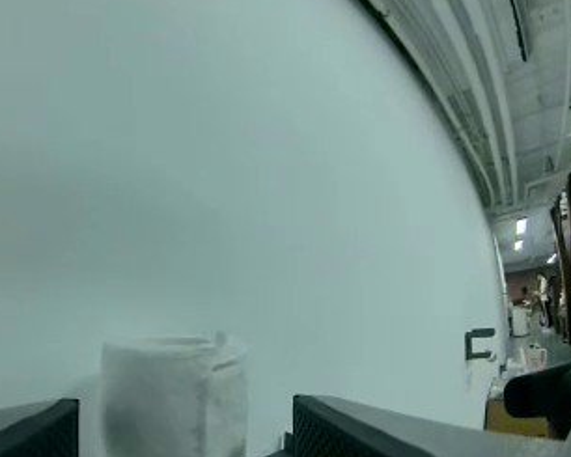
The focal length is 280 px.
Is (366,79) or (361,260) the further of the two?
(366,79)

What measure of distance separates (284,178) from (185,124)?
0.124 metres

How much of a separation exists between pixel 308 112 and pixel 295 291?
0.265 m

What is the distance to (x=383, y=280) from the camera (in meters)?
0.446

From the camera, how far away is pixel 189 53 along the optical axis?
0.260 meters

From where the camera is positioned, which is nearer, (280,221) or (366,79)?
(280,221)

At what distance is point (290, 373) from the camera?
9.61 inches

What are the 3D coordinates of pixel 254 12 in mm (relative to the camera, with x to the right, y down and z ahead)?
(-28, -354, 409)

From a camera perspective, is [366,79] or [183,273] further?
[366,79]

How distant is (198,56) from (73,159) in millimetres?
191

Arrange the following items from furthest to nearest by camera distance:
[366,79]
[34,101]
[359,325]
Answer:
[366,79] → [359,325] → [34,101]

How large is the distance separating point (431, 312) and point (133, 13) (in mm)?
748

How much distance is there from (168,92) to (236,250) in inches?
6.04

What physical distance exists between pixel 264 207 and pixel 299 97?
21.9 centimetres

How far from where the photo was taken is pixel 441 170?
4.124ft

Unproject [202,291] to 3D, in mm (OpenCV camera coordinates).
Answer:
(-59, 47, 196)

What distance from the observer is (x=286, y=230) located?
0.290m

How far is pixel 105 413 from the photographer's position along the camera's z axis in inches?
3.08

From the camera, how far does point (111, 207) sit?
0.519 feet

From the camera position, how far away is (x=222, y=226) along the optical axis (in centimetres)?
22.7

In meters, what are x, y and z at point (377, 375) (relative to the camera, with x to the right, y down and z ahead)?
(0.138, 0.199, 0.375)

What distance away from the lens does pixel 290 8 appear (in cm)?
54.0

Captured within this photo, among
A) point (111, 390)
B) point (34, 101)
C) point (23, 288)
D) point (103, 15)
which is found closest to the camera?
point (111, 390)
